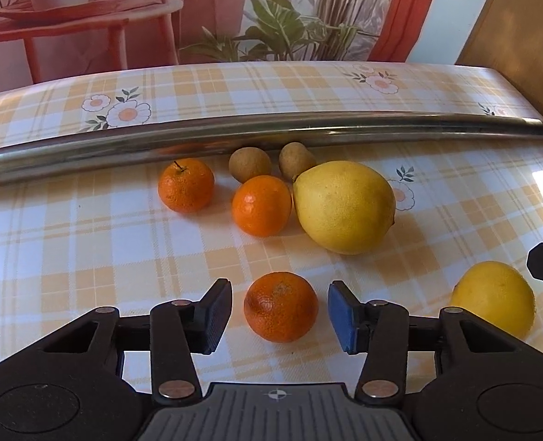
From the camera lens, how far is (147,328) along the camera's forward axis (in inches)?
3.63

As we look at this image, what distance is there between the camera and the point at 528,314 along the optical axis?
0.508 ft

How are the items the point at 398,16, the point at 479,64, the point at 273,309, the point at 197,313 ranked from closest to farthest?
the point at 197,313 → the point at 273,309 → the point at 479,64 → the point at 398,16

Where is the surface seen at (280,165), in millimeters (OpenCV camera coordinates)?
(6, -38, 235)

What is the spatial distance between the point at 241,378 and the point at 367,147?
0.206 m

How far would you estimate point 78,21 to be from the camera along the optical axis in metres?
0.458

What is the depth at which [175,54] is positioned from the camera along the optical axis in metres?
0.579

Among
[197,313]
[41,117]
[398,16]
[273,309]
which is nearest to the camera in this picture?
[197,313]

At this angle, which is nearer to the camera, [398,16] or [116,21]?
[116,21]

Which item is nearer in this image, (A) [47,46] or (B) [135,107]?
(B) [135,107]

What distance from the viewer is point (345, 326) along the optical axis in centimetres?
11.2

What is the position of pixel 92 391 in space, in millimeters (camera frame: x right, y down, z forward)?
(-36, 34, 56)

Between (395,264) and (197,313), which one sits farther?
(395,264)

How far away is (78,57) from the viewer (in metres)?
0.513

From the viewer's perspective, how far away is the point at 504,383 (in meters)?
0.054

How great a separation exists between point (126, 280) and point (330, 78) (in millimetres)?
280

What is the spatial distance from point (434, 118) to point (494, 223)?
0.356 feet

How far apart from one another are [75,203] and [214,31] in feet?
1.617

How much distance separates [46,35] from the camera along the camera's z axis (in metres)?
0.455

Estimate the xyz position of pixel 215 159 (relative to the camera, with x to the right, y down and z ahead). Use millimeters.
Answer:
(-40, -43, 240)

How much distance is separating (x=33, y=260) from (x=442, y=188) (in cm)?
31.0

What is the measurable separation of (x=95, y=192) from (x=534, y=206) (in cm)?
39.1

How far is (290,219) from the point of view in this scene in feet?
0.735
